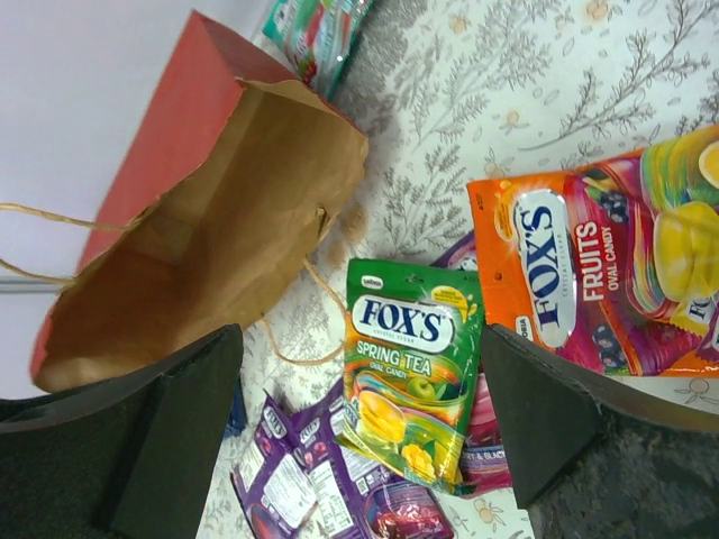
Query: To move the view from the green packet seen at [416, 317] over to the purple packet seen at [273, 489], should the frame pan left or right?
a. left b. right
Result: a
Query: Reading the photo as a north-up map, which of the purple packet seen at [273, 489] or the green packet seen at [416, 317] would you reach first when walking in from its southern edge?
a. the purple packet b. the green packet
Result: a
Query: Does the purple packet seen at [273, 489] fail to be farther from the lens than the green packet seen at [416, 317]?
a. no b. yes
Result: a
Query: From the camera's view, a person staring at the purple packet seen at [273, 489] hears 'look at the green packet seen at [416, 317]'. Which way do they turn, right or left?
a. right b. left
Result: a
